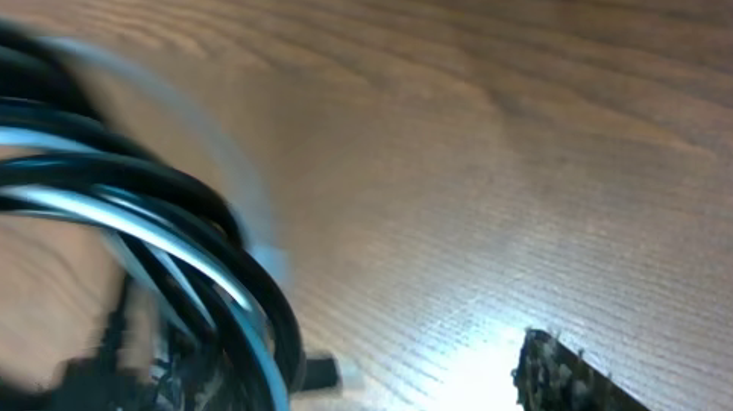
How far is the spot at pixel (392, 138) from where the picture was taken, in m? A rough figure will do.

0.31 m

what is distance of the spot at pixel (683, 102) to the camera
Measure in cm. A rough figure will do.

22 cm

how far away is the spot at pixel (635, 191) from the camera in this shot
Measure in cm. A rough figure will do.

23 cm

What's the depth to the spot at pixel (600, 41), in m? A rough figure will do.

0.24 m

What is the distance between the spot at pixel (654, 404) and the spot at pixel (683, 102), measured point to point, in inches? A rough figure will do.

5 in

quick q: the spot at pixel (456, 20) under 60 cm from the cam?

Yes

